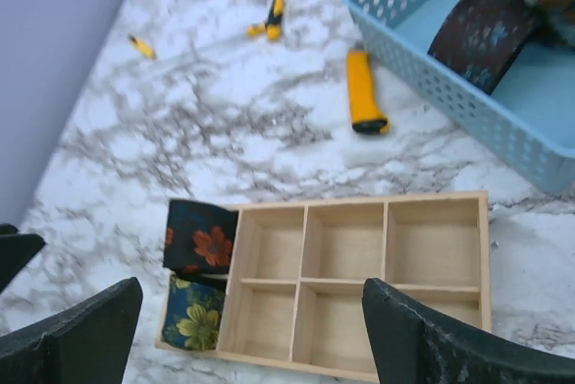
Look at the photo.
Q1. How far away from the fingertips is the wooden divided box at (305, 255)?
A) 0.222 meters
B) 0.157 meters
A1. A) 0.222 meters

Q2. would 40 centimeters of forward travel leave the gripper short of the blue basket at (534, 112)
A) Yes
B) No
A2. B) No

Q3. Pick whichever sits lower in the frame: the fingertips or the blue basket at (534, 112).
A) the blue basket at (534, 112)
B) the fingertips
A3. B) the fingertips

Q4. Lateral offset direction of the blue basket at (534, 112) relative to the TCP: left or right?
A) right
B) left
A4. A) right

